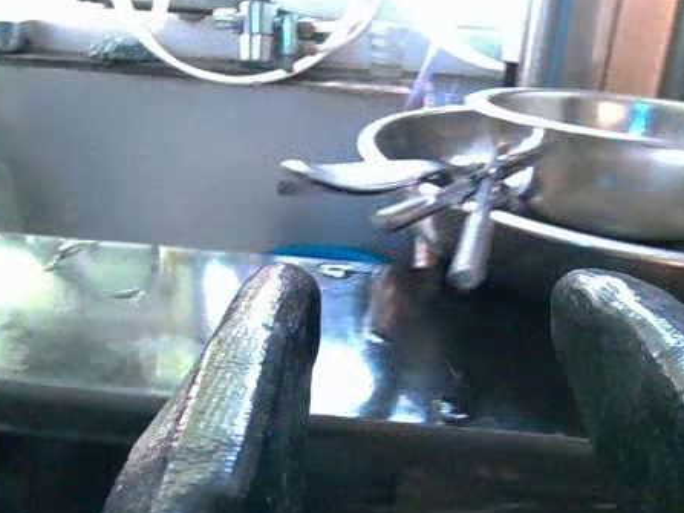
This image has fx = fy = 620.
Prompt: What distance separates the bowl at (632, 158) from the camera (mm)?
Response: ~192 millimeters

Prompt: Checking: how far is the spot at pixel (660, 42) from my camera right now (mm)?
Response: ~352 millimeters

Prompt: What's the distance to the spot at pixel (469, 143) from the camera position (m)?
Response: ~0.265 meters

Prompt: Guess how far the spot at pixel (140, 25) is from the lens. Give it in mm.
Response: ~567 millimeters

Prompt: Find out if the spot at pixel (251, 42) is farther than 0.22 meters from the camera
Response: Yes

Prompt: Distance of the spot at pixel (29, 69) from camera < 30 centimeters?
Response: No

